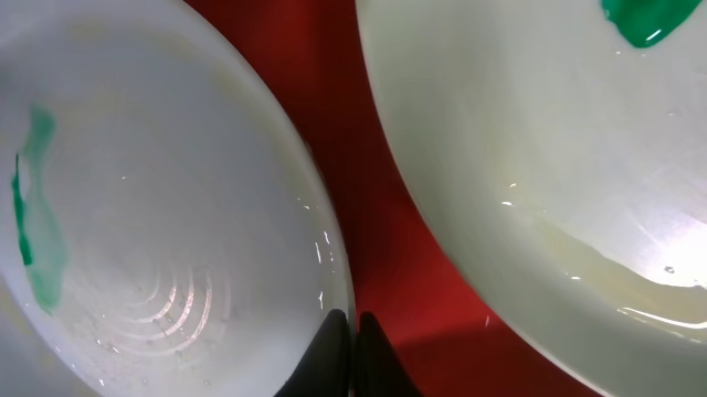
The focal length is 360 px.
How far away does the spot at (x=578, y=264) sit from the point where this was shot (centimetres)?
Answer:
8.2 centimetres.
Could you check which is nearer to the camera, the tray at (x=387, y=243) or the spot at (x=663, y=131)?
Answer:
The spot at (x=663, y=131).
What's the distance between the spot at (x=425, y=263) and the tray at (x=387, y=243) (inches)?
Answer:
0.5 inches.
